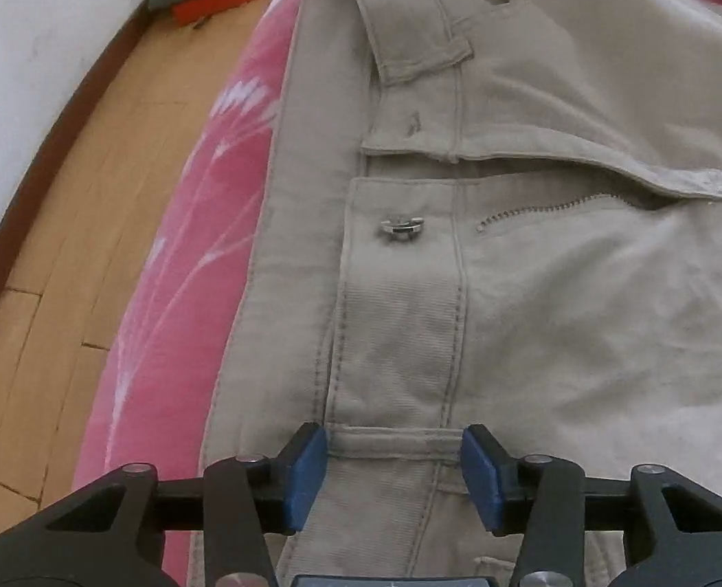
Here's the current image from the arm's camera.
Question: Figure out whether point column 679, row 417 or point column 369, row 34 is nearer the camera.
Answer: point column 679, row 417

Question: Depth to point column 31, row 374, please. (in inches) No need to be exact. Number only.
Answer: 28

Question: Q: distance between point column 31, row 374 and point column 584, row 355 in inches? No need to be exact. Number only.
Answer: 33

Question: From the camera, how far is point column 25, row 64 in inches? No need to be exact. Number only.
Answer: 30

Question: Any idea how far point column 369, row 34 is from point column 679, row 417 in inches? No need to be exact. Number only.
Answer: 8

